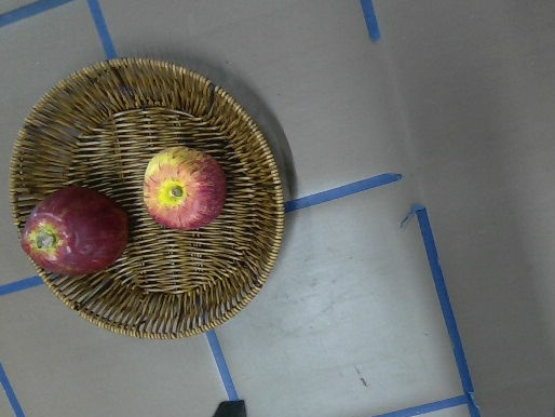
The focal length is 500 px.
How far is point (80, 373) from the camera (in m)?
0.522
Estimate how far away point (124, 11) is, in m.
0.447
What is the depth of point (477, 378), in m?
0.502
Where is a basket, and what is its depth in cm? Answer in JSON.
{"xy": [92, 134], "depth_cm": 46.6}
